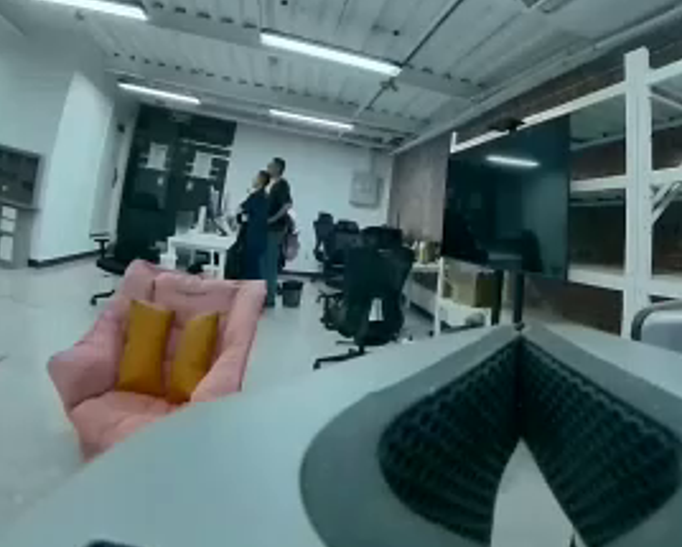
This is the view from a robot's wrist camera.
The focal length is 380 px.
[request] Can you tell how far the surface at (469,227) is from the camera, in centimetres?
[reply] 213.7 centimetres
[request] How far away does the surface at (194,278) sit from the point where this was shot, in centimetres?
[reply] 183.4 centimetres
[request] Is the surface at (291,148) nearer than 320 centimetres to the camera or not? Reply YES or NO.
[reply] NO
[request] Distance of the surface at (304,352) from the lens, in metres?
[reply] 3.574 metres
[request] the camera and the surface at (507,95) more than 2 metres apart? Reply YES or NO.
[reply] YES
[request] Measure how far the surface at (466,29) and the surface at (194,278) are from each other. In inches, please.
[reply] 106.3 inches
